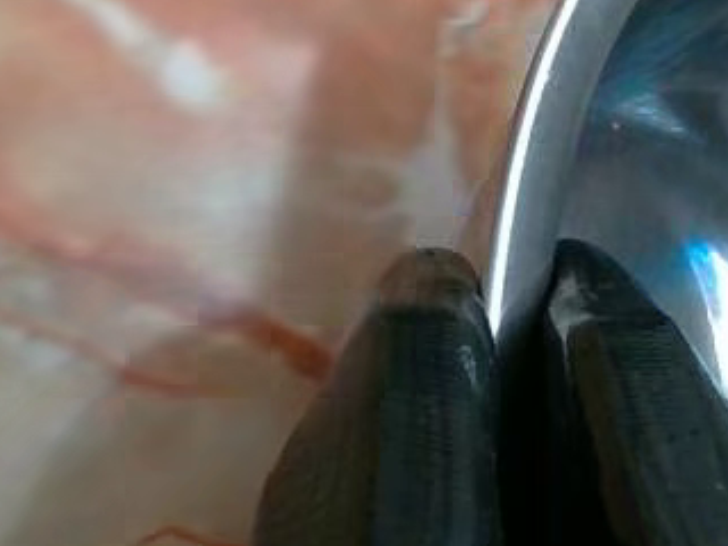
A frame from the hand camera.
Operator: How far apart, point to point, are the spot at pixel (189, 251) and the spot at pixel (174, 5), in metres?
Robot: 0.061 metres
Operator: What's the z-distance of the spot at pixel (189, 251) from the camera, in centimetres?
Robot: 17.8 centimetres
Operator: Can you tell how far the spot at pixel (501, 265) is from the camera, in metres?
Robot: 0.083 metres
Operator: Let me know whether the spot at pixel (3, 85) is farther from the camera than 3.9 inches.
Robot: Yes
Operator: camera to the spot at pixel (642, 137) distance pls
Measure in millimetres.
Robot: 162 millimetres
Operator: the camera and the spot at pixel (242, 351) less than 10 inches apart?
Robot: Yes
